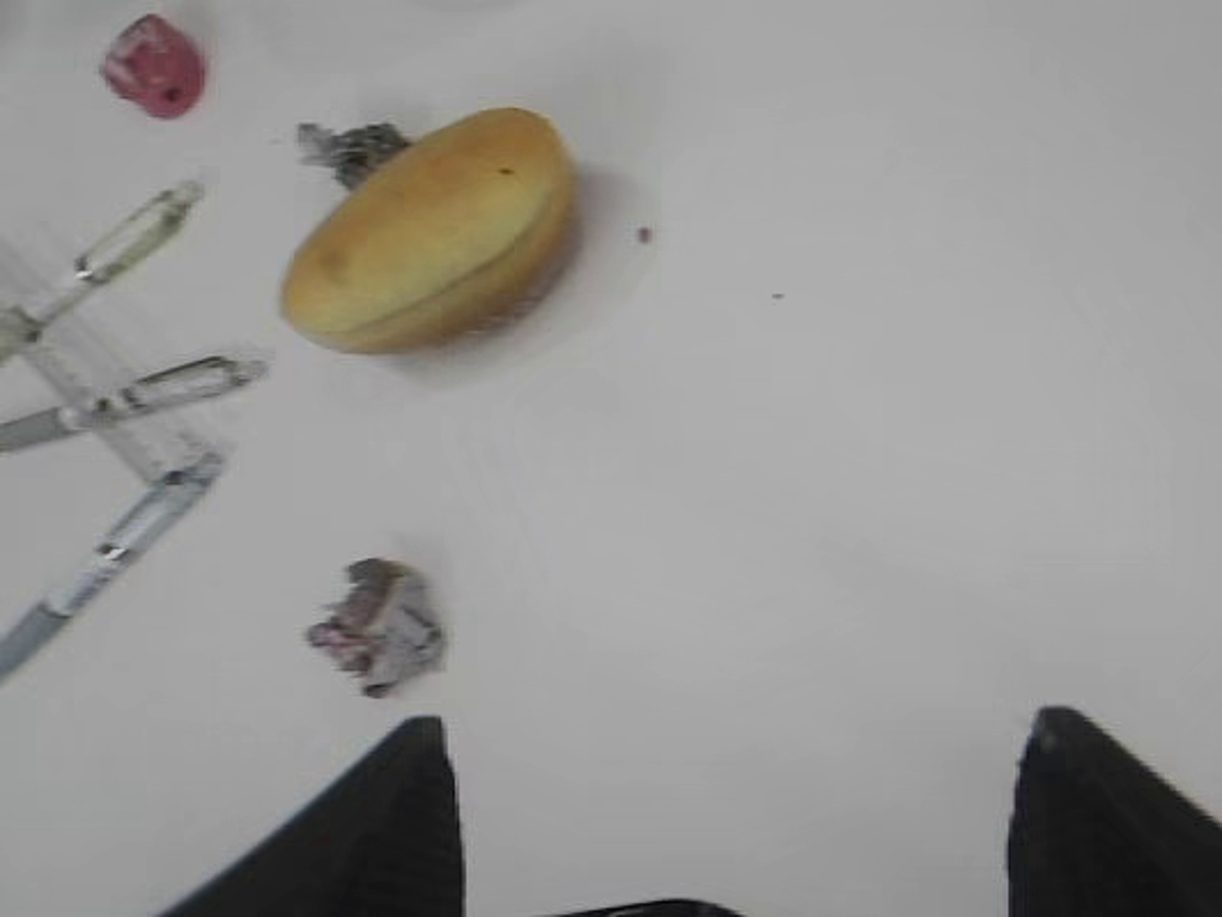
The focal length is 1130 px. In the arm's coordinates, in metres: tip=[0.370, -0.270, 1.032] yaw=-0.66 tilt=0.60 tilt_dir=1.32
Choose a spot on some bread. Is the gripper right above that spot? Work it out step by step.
Bread: at (455, 230)
Where the gripper would land: (921, 676)
Gap right in the picture ≈ -0.147 m
Gap up in the picture ≈ 0.149 m
Picture right, in the arm's axes = (cos(yaw), sin(yaw)) = (cos(-0.66), sin(-0.66)) = (0.790, -0.613)
Picture up, in the arm's axes = (-sin(yaw), cos(yaw)) = (0.613, 0.790)
Move = gap right × picture right + gap up × picture up = -0.147 × (0.790, -0.613) + 0.149 × (0.613, 0.790) = (-0.025, 0.208) m
Target = tip + move = (0.370, -0.270) + (-0.025, 0.208) = (0.345, -0.062) m
Distance to move = √((-0.025)² + 0.208²) = 0.209 m
Lined up (within 0.02 m)? 0.209 ≥ 0.02, so no
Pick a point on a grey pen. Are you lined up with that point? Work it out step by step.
Grey pen: at (175, 492)
Where the gripper would land: (921, 676)
Gap right in the picture ≈ -0.293 m
Gap up in the picture ≈ 0.073 m
Picture right, in the arm's axes = (cos(yaw), sin(yaw)) = (cos(-0.66), sin(-0.66)) = (0.790, -0.613)
Picture up, in the arm's axes = (-sin(yaw), cos(yaw)) = (0.613, 0.790)
Move = gap right × picture right + gap up × picture up = -0.293 × (0.790, -0.613) + 0.073 × (0.613, 0.790) = (-0.187, 0.237) m
Target = tip + move = (0.370, -0.270) + (-0.187, 0.237) = (0.183, -0.033) m
Distance to move = √((-0.187)² + 0.237²) = 0.302 m
Lined up (within 0.02 m)? 0.302 ≥ 0.02, so no
